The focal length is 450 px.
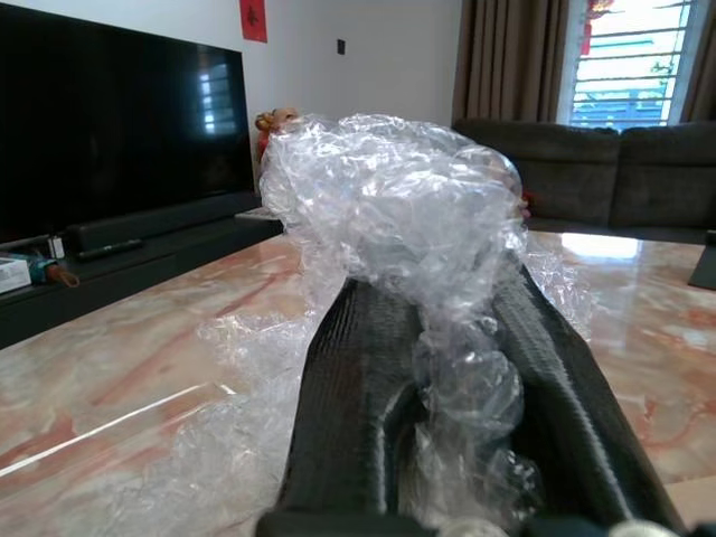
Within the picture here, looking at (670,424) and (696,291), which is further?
(696,291)

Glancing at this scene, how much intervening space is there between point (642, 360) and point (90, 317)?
0.556 metres

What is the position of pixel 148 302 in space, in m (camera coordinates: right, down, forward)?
(-0.253, 0.047, 0.542)

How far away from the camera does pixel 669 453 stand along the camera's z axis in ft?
0.907

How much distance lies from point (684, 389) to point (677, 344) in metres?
0.084

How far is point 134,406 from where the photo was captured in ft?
1.106

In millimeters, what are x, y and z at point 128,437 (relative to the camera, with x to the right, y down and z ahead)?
(-153, 116, 299)

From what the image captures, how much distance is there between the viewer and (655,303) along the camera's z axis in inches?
19.61

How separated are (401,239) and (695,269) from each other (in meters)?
0.657

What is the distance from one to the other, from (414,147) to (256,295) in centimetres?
48.5

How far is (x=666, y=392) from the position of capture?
33.8cm

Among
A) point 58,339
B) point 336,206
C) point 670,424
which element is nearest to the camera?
point 336,206

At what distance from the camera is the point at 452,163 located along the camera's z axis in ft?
0.262

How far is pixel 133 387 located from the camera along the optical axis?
36.4cm

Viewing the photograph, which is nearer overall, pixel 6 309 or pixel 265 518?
pixel 265 518

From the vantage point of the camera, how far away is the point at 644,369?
0.367 metres

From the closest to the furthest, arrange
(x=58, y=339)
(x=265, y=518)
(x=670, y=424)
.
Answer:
(x=265, y=518)
(x=670, y=424)
(x=58, y=339)

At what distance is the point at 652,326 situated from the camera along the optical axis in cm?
44.3

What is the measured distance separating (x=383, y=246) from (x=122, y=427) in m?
0.314

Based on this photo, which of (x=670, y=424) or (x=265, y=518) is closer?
(x=265, y=518)

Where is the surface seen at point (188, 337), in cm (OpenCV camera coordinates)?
(-16.9, 7.3, 44.8)

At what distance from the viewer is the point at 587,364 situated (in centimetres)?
6.4

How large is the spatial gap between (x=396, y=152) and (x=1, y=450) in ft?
1.163
